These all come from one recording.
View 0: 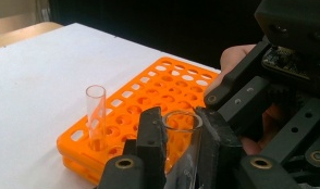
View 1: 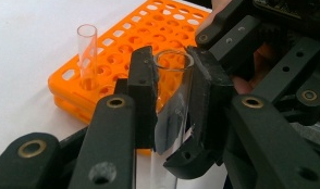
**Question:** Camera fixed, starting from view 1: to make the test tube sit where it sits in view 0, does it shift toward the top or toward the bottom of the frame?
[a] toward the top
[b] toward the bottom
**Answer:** b

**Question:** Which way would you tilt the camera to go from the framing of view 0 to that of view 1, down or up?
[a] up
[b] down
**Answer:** b

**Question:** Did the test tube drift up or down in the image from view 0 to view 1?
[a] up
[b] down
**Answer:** a

